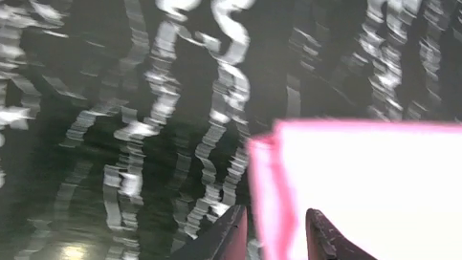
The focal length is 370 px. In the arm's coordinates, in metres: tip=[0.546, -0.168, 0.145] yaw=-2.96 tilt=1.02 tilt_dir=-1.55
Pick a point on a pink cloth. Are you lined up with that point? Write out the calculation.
Pink cloth: at (439, 201)
Going straight down, the gripper lands at: (230, 219)
Error right in the image: about 0.165 m
Error up in the image: about 0.017 m
Image right, in the arm's axes = (cos(yaw), sin(yaw)) = (cos(-2.96), sin(-2.96)) = (-0.984, -0.181)
Image up, in the arm's axes = (-sin(yaw), cos(yaw)) = (0.181, -0.984)
Move = error right * image right + error up * image up = 0.165 * (-0.984, -0.181) + 0.017 * (0.181, -0.984) = (-0.159, -0.047) m
New position = tip + move = (0.546, -0.168) + (-0.159, -0.047) = (0.387, -0.215) m
Length of the move = sqrt((-0.159)^2 + (-0.047)^2) = 0.166 m
Lined up (within 0.02 m)? 0.166 >= 0.02, so no
